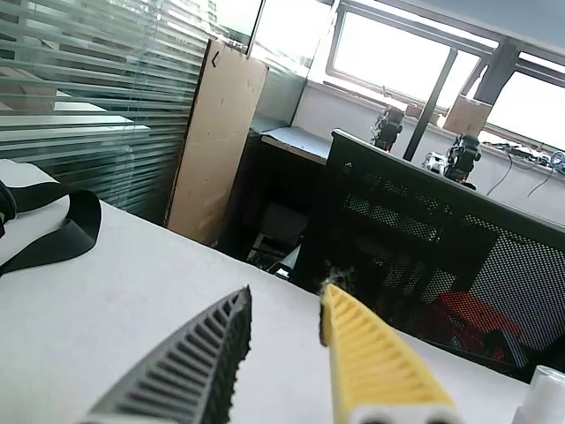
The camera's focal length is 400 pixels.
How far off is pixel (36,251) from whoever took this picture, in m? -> 0.368
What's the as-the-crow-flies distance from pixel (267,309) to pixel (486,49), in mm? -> 1672
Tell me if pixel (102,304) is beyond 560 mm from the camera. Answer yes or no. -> No.
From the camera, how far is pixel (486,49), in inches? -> 64.3
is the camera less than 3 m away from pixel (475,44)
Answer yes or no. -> Yes.
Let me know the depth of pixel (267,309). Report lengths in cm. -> 42.0
